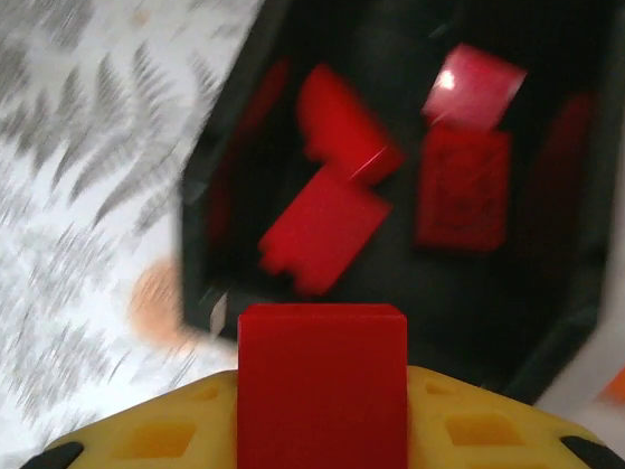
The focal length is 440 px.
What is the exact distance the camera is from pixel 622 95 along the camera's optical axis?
12.6 cm

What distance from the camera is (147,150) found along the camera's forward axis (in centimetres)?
21.6

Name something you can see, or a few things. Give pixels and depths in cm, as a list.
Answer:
- red brick (322,399): 7.7 cm

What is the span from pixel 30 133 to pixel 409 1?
199 millimetres

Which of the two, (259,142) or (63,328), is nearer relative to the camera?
(259,142)

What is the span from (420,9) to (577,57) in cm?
7.4

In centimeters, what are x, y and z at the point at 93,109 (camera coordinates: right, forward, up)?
(-11.4, 22.4, 6.5)

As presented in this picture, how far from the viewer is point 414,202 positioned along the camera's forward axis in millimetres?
199

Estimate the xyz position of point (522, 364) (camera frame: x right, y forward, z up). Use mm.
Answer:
(62, 127, -38)

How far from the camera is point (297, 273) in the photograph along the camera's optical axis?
0.162m

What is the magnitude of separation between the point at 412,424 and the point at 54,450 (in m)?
0.053

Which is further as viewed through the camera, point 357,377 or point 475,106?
point 475,106

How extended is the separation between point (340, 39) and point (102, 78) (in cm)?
12.8

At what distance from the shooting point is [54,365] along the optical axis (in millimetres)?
190

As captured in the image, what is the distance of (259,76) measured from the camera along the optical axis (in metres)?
0.135

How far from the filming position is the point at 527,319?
13.4cm

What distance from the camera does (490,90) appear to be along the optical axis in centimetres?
18.6

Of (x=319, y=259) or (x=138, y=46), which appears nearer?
(x=319, y=259)
